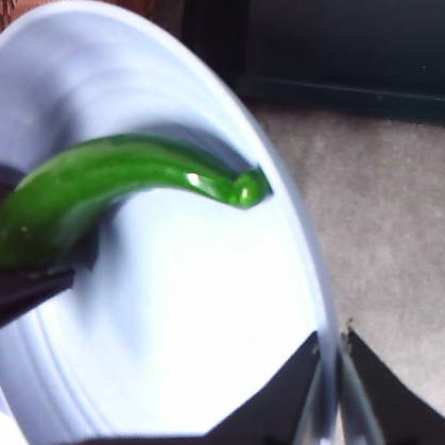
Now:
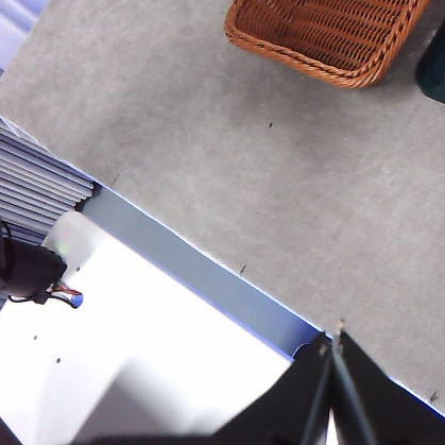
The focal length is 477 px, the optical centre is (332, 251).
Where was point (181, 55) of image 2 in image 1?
out of view
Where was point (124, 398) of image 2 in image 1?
out of view
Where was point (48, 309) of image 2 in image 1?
out of view
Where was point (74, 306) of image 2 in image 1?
out of view
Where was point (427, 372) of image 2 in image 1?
out of view
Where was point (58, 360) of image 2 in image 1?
out of view
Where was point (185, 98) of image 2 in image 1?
out of view
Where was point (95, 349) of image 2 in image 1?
out of view
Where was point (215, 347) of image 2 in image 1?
out of view
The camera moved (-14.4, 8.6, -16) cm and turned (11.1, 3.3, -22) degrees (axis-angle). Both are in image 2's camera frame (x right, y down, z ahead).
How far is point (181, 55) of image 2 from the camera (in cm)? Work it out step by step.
Same point in image 1: out of view, so can't triangulate
Depth by eye ≈ 58.9 cm
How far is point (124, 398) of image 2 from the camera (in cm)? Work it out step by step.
Same point in image 1: out of view, so can't triangulate
Depth by eye ≈ 48.6 cm
